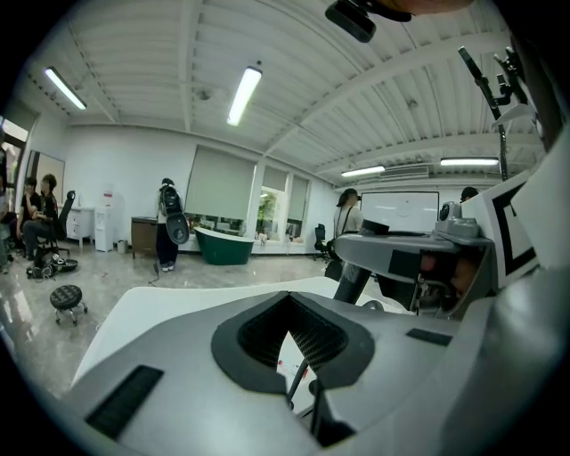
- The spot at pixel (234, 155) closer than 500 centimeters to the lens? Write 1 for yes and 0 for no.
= 1
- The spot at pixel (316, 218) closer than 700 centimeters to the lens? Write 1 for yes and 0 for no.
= 1
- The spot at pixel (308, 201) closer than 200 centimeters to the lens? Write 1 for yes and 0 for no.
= 0
